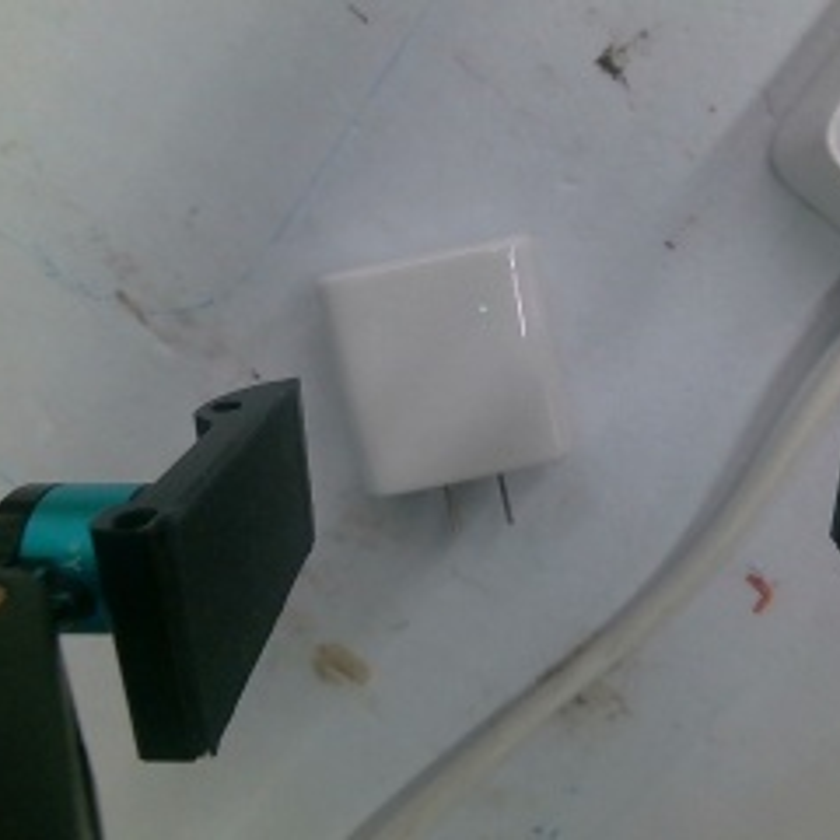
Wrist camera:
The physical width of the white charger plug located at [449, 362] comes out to 5 cm.
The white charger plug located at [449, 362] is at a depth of 17 cm.
